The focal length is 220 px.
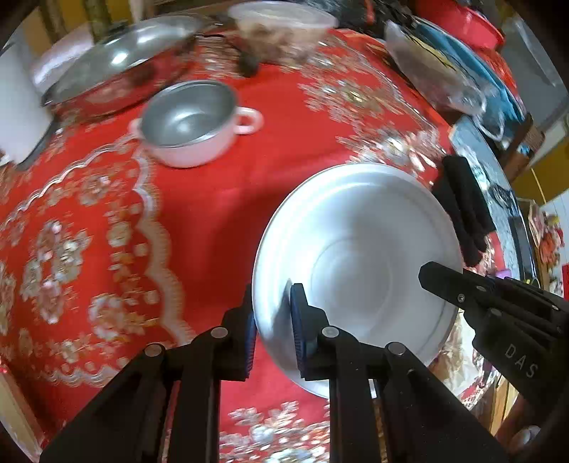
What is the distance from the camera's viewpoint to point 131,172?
0.651 feet

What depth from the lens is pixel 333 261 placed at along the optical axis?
0.141 meters

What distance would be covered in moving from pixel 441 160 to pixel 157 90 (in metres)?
0.421

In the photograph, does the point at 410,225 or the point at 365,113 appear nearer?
the point at 410,225

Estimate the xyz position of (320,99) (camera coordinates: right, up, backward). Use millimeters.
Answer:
(63, 183, -254)

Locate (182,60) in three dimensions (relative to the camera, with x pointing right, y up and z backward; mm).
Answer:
(-130, 246, -218)

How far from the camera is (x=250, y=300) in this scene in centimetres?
10.3

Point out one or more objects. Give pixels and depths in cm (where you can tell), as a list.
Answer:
- red cloth (221, 199): 19.7 cm
- glass-lidded pan (117, 61)
- plate (359, 264): 14.3 cm
- pink-handled bowl (194, 123): 21.6 cm

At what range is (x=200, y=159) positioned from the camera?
0.617 ft

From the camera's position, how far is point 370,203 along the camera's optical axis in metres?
0.127

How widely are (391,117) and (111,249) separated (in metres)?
0.397

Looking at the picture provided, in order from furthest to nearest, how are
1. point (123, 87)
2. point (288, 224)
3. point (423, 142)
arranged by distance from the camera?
point (423, 142) > point (123, 87) > point (288, 224)

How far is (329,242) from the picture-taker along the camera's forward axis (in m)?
0.138

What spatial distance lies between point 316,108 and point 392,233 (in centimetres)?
19.8

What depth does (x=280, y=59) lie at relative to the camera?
263mm

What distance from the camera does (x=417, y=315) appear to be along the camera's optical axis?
119 millimetres

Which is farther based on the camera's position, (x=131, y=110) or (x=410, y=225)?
(x=131, y=110)

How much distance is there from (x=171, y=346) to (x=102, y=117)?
33.1 centimetres
